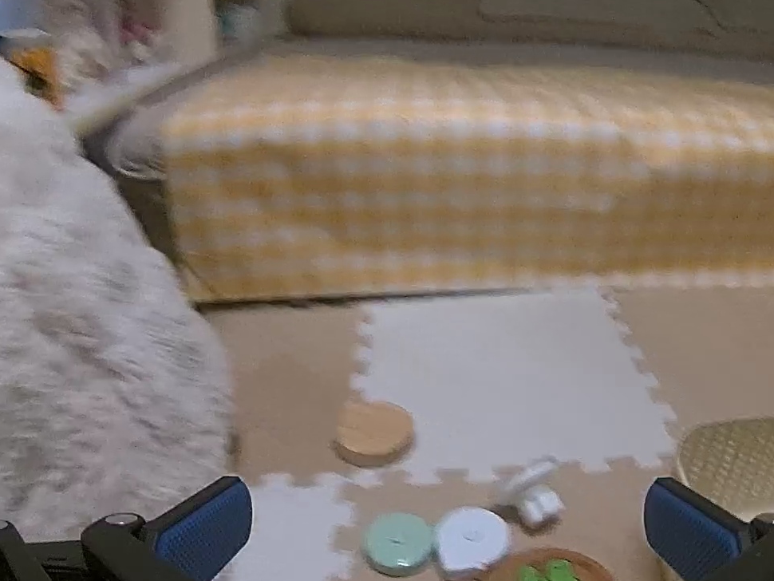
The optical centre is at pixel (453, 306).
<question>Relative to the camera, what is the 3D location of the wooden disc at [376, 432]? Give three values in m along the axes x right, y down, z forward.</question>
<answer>[-0.059, 0.074, 0.485]</answer>
